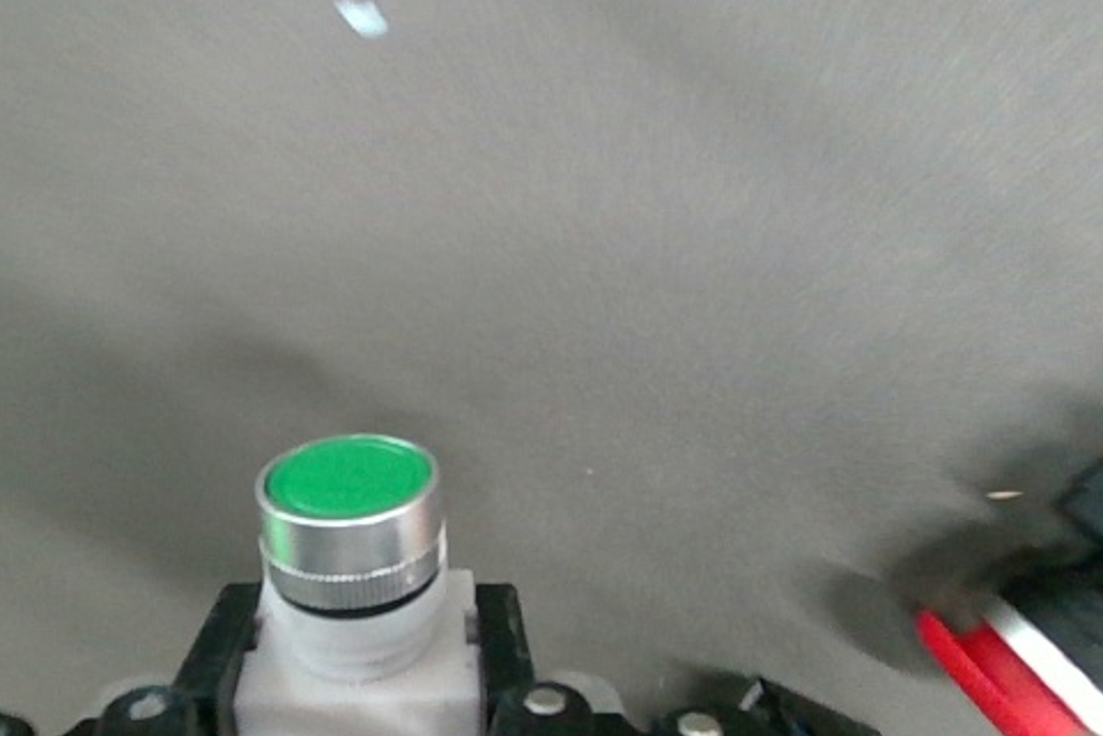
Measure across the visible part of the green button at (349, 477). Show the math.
True size ~ 2.4 cm
Edges: (270, 477), (430, 477)
Size in pixels = 430 - 270 = 160 px
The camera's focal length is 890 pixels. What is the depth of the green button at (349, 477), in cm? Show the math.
Distance = focal length * true size / size in pixels = 890 * 2.4 / 160 = 13.3 cm
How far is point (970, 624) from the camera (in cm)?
17.4
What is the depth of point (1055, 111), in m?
0.151
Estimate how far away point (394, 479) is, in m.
0.134
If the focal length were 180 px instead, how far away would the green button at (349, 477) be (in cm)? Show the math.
Distance = focal length * true size / size in pixels = 180 * 2.4 / 160 = 2.7 cm
